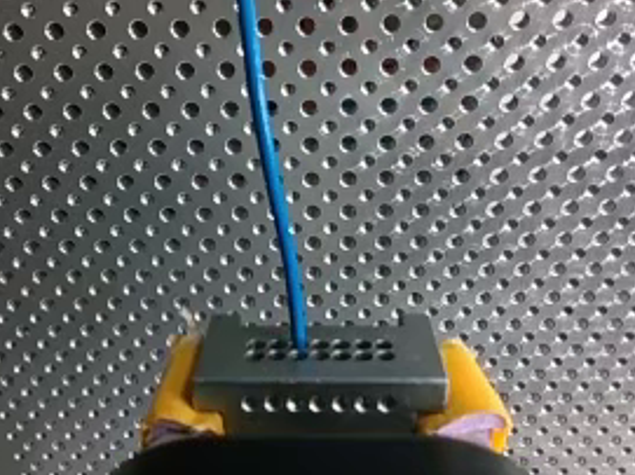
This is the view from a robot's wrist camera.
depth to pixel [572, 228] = 39.4 centimeters
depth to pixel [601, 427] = 47.5 centimeters
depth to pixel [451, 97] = 35.6 centimeters
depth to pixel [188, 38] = 34.2 centimeters
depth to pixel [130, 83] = 35.3 centimeters
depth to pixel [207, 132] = 36.8 centimeters
